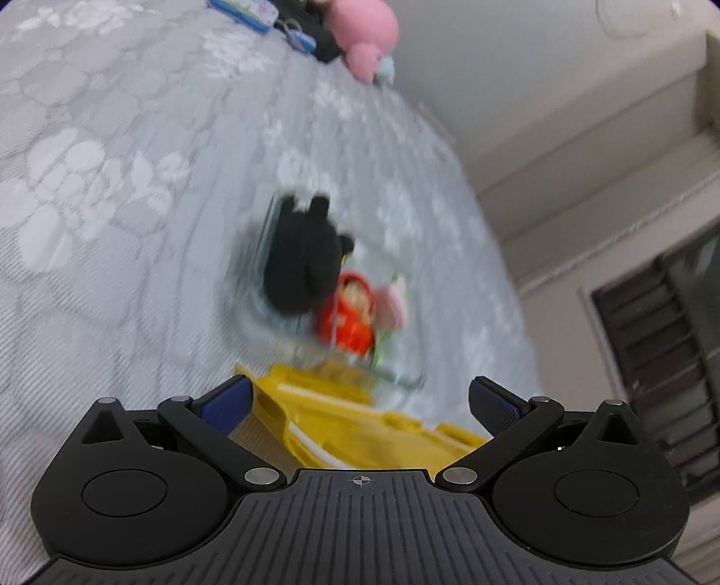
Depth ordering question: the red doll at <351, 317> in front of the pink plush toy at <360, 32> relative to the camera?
Yes.
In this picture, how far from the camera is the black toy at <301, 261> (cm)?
22.2 cm.
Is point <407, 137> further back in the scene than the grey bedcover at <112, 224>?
Yes.
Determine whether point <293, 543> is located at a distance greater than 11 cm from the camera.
No.
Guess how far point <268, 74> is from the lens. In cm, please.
43.9 cm.
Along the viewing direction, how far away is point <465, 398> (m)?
0.454 m.
